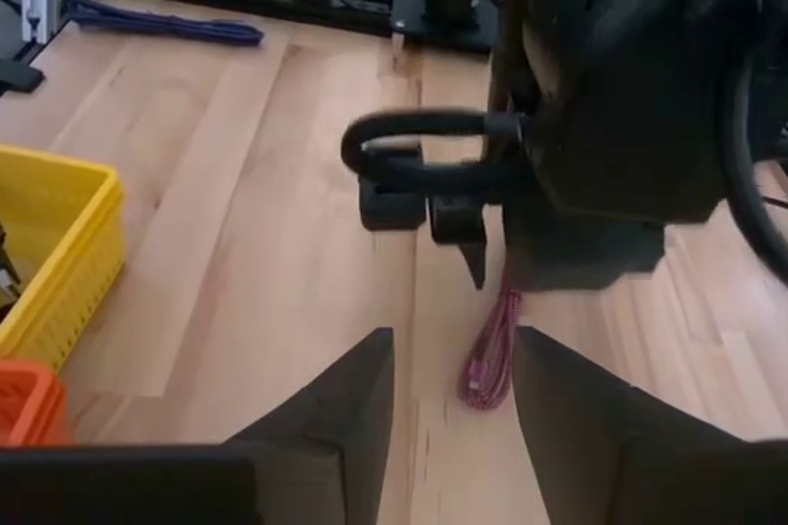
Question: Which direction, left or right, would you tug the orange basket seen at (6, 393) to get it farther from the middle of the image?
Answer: left

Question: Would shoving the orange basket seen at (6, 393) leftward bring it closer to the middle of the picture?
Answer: no

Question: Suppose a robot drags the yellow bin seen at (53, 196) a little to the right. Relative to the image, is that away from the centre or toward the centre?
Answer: toward the centre

